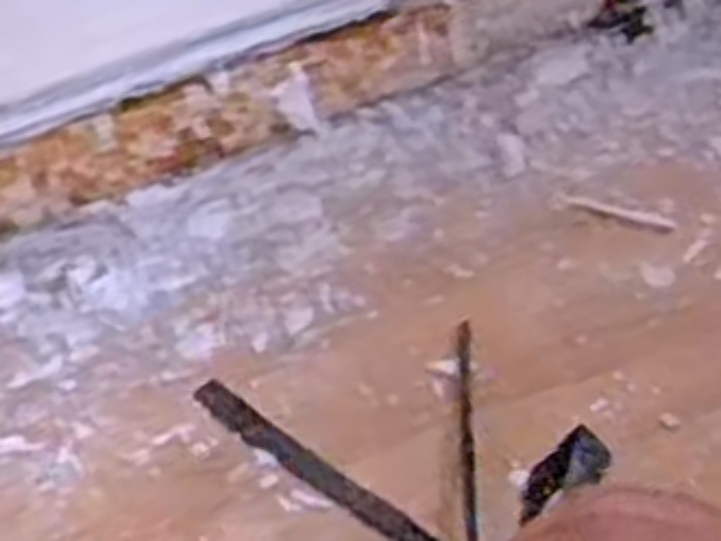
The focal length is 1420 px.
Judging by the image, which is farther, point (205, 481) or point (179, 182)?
point (179, 182)

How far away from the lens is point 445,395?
51.0 cm

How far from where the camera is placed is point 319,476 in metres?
0.496

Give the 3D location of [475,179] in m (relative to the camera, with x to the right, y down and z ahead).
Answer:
(0.048, -0.037, 0.580)

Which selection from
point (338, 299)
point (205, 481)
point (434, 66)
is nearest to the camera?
point (205, 481)

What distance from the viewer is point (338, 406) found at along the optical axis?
1.682ft

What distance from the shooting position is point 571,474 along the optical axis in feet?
1.198

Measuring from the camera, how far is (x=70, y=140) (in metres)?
0.557

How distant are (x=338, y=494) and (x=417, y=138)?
0.565 ft

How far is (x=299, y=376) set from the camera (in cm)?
52.4

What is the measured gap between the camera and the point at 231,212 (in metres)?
0.579

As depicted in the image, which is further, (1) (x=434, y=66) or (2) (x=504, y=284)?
(1) (x=434, y=66)

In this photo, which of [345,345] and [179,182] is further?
[179,182]

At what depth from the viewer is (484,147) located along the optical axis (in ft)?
1.941

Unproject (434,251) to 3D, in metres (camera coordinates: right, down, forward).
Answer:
(0.029, -0.007, 0.556)

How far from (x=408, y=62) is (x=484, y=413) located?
169 mm

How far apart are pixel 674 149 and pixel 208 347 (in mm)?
208

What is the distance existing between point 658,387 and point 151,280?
0.198 metres

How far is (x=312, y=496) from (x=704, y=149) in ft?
0.739

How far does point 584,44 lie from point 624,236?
0.116 metres

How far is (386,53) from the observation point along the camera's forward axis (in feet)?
1.940

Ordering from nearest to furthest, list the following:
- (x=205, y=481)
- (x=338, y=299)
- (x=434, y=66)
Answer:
(x=205, y=481) < (x=338, y=299) < (x=434, y=66)

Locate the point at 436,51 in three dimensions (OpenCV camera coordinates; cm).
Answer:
(3.3, -9.1, 60.3)
